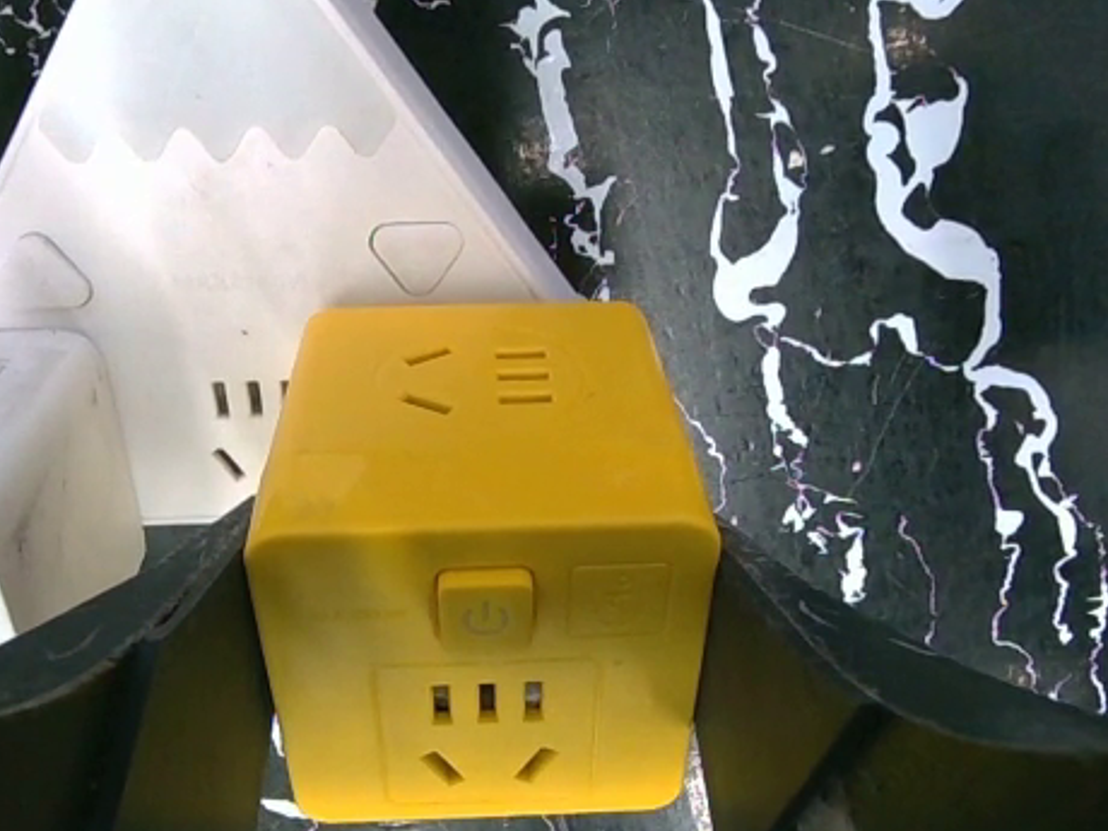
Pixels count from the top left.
narrower than 30mm, the plug @ 482,552?
=> nope
